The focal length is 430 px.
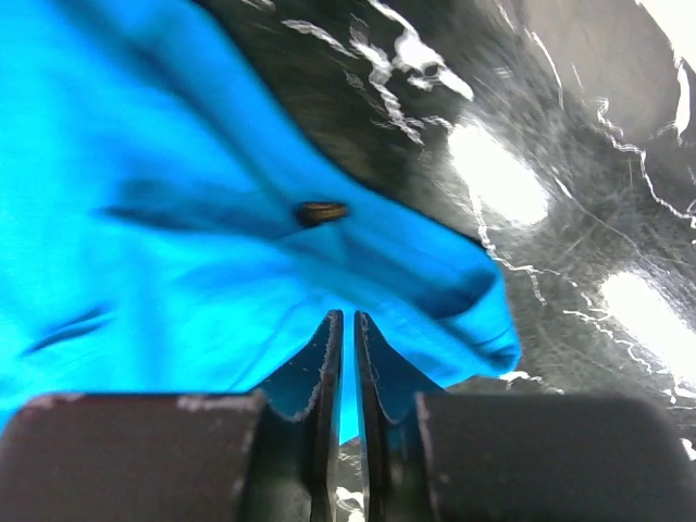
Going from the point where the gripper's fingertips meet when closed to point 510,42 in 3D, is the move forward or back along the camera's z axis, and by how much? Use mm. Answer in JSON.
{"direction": "back", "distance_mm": 23}

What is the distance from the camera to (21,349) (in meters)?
0.196

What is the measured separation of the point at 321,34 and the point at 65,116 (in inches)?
3.59

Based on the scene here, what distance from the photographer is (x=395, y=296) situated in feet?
0.544

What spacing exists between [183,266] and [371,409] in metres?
0.110

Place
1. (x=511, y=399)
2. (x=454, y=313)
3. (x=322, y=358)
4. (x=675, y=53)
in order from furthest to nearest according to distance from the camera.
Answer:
(x=454, y=313)
(x=675, y=53)
(x=322, y=358)
(x=511, y=399)

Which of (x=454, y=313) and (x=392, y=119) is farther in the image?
(x=454, y=313)

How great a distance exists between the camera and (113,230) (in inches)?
6.30

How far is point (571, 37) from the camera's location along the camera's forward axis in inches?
4.86

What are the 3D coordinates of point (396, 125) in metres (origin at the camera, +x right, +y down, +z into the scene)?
(0.015, -0.047, 0.142)

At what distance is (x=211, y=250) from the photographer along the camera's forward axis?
0.157m

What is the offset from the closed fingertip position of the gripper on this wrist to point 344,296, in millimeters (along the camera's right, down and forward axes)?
(-1, -8, 14)

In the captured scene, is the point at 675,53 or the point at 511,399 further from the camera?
the point at 675,53

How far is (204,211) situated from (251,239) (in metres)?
0.022

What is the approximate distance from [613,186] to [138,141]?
0.540ft

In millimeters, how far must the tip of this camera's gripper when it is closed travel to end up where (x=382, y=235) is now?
36

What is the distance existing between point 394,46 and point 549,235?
0.087 m

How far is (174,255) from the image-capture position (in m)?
0.159

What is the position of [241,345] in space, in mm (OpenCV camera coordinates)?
(-47, 34, 181)

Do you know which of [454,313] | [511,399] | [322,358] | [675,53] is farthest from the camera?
[454,313]

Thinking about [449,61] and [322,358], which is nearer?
[322,358]

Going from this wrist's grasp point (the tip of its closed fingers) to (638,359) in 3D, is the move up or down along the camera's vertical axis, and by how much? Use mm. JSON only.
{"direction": "down", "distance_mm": 21}

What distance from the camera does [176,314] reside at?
0.174 metres

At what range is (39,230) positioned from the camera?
17.0cm

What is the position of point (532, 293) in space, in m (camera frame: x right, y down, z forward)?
(0.073, 0.011, 0.171)

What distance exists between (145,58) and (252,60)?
3.4 centimetres

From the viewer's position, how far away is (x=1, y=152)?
15.4cm
